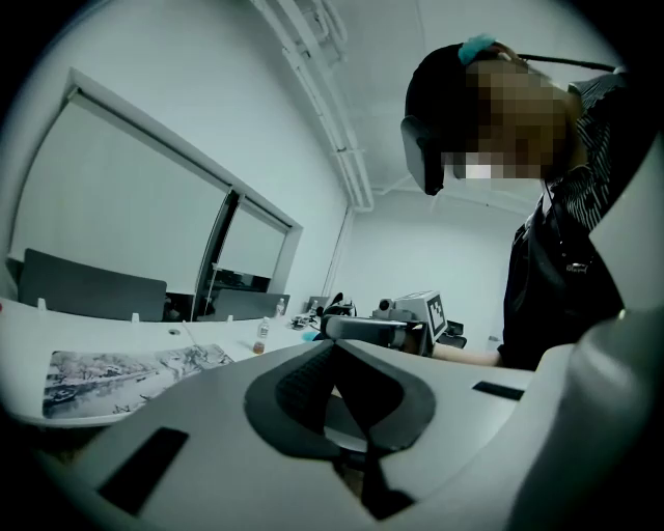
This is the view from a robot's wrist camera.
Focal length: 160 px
real distance the spot at (x=358, y=159) to the spot at (x=225, y=238) (m):
1.57
distance from camera to the spot at (x=385, y=158) (m):
1.85
the spot at (x=277, y=231) depth estimate (m):
1.33
the spot at (x=346, y=136) depth estimate (m):
1.32
the spot at (x=225, y=238) distance to camera (m):
0.87
